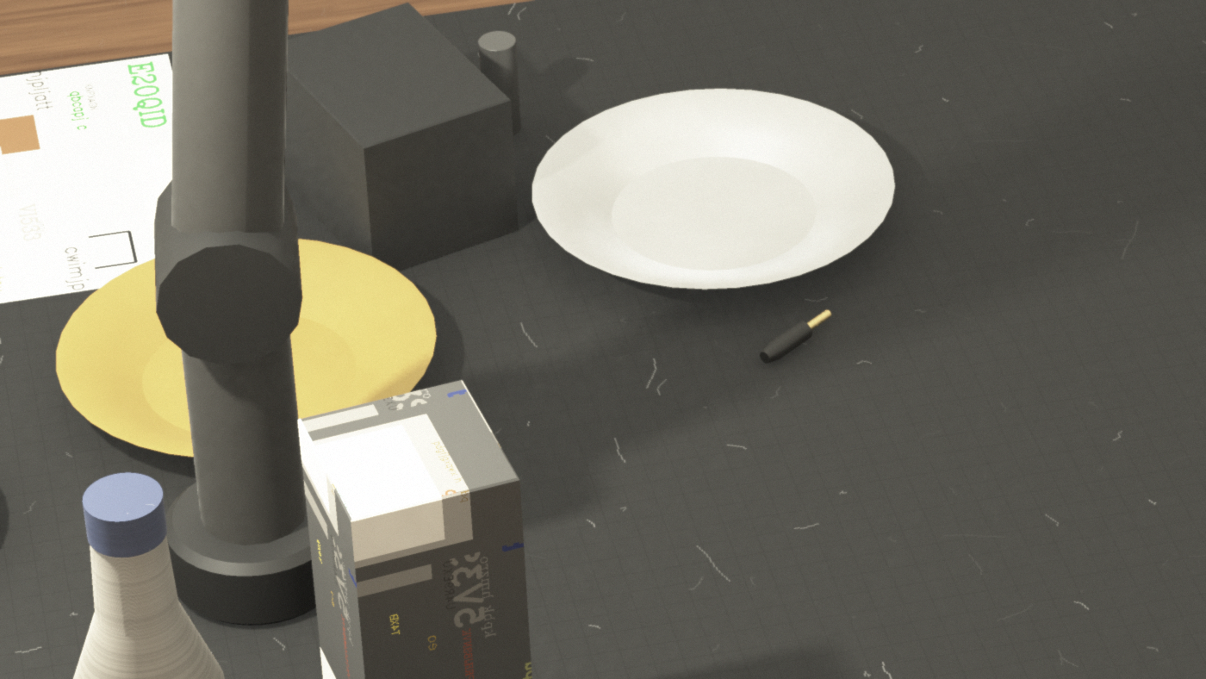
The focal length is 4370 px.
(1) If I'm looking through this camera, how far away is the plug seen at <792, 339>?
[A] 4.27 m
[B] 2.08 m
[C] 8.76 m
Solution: [B] 2.08 m
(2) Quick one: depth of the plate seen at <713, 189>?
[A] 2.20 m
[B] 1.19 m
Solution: [A] 2.20 m
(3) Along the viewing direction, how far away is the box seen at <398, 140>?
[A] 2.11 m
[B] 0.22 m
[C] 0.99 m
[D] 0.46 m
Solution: [A] 2.11 m
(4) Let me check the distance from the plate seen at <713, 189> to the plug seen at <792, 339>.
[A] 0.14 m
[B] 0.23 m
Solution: [A] 0.14 m
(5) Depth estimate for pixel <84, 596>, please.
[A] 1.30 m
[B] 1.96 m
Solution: [B] 1.96 m
